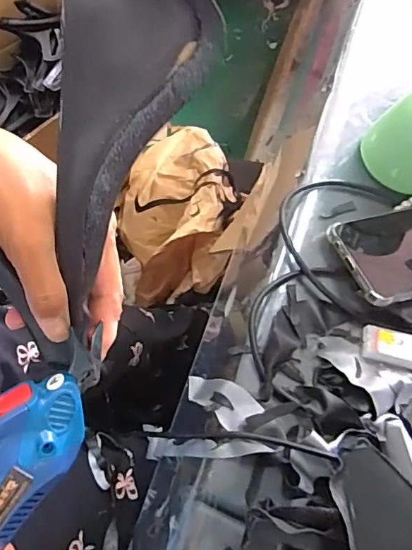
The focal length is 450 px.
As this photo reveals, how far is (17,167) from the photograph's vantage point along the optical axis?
0.203m

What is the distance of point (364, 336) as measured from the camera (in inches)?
16.71

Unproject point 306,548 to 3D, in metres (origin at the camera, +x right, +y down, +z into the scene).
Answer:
(0.048, 0.152, 0.307)

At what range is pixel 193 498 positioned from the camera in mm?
369

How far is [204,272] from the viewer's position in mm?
1045

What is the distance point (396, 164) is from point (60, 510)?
1.545ft

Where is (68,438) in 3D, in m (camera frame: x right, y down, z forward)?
(-0.072, 0.080, 0.229)

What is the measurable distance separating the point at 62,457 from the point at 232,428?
0.173 m

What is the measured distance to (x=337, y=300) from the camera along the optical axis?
433mm

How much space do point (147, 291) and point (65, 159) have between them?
88.5 centimetres

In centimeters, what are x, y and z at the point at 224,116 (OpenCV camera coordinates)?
(4.5, -62.7, 176.3)

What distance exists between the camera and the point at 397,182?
0.498 m

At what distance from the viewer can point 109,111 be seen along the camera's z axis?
192 millimetres

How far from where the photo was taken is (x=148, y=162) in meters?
1.277

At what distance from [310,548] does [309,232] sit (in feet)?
0.817

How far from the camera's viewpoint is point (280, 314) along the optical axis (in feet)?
1.362
